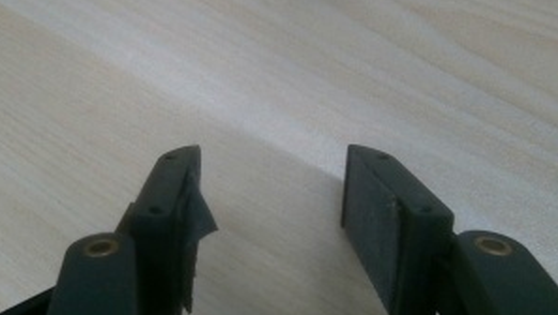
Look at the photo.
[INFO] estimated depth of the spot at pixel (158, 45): 0.140 m
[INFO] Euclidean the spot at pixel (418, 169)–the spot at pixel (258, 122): 0.050 m
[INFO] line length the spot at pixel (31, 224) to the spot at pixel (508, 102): 0.154 m
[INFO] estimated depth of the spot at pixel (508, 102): 0.128 m
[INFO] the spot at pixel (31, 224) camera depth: 0.127 m
